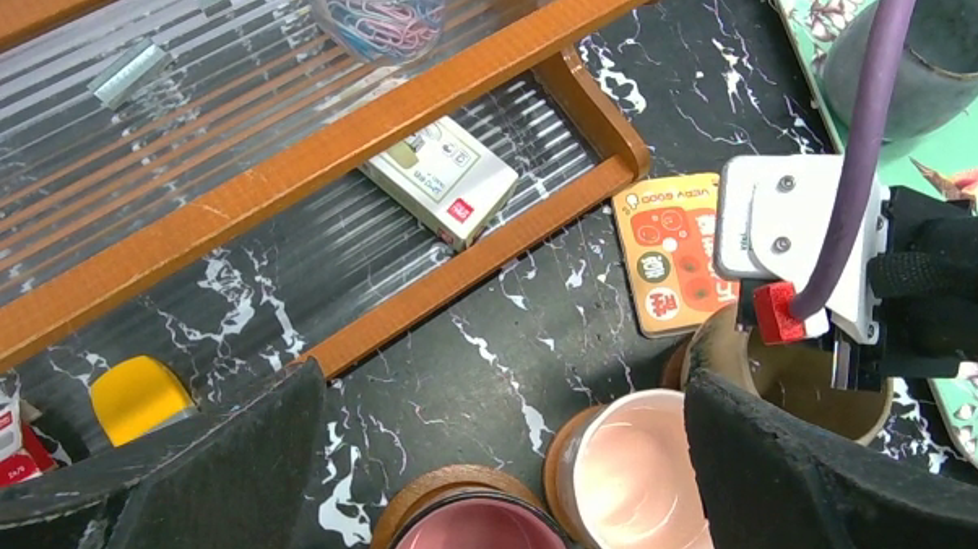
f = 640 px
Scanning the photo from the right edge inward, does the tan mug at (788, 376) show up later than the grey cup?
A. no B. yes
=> B.
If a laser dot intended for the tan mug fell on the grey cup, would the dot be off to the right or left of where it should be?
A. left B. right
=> B.
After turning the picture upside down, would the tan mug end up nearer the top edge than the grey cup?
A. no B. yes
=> B.
